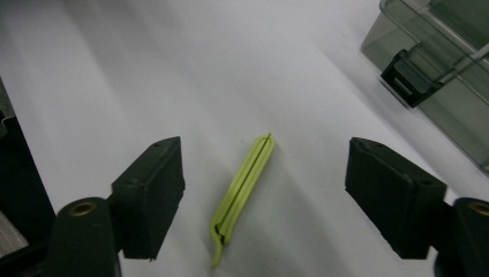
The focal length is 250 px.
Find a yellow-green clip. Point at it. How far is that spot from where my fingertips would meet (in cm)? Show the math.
Where the fingertips would meet: pixel (263, 152), depth ≈ 11.2 cm
Yellow-green clip: pixel (240, 189), depth ≈ 12.0 cm
Ahead = object depth − fingertip depth = 12.0 − 11.2 = 0.8 cm
Right of the fingertips ≈ -1.1 cm
Down from the fingertips ≈ 1.8 cm
Distance = √(ahead² + right² + down²) = √(0.8² + (-1.1)² + 1.8²) = 2.3 cm
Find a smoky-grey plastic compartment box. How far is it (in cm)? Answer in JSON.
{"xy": [424, 44], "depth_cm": 12.0}
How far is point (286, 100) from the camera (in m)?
0.15
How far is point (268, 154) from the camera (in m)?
0.13
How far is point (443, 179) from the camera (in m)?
0.13
